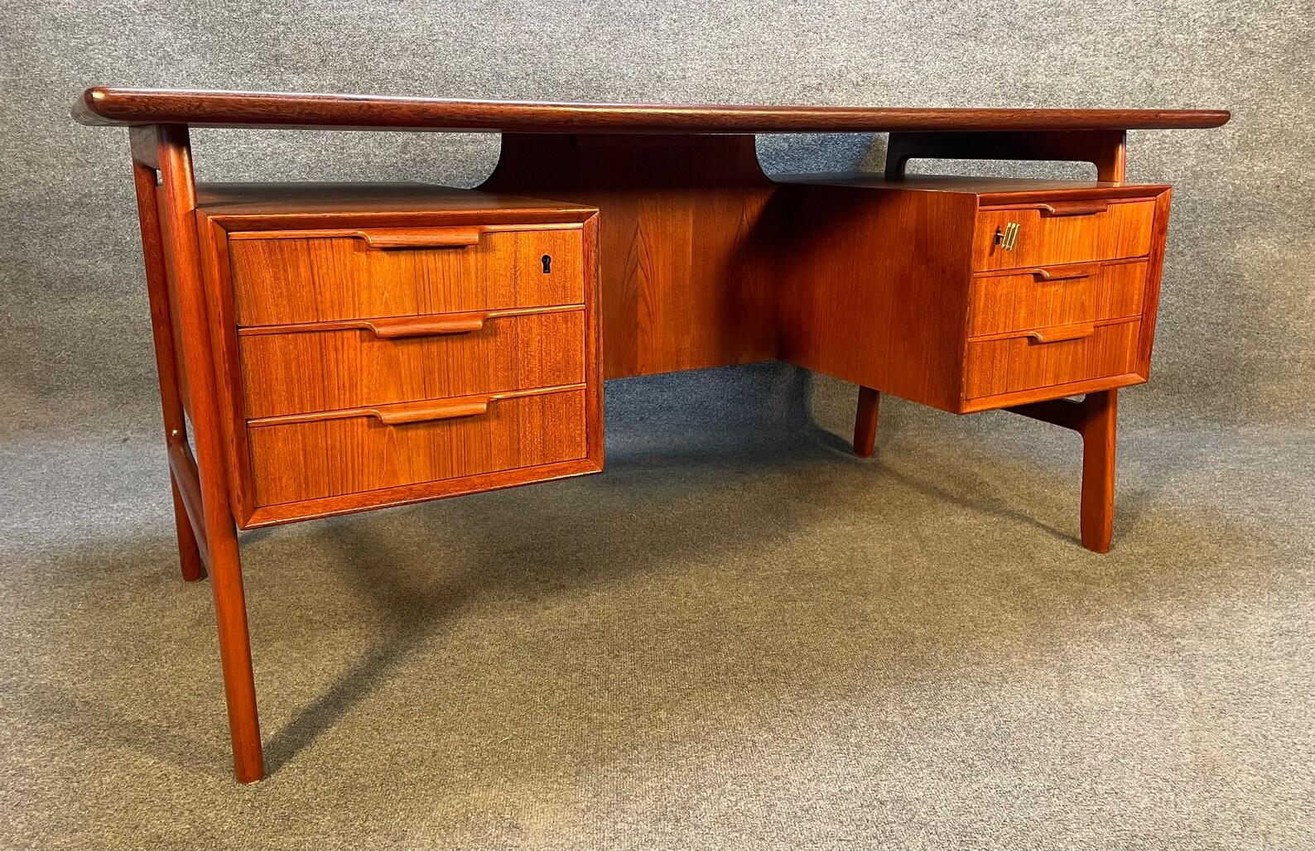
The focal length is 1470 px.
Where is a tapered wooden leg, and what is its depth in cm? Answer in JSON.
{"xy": [207, 435], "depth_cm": 165.7}
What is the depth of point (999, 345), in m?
2.08
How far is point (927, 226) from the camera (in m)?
2.09
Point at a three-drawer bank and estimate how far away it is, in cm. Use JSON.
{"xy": [397, 342], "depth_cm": 171.1}
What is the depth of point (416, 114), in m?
1.66
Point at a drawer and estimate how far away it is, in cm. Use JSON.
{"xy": [402, 272], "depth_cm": 169.3}
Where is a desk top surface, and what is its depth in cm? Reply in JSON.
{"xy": [593, 118], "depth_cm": 174.4}
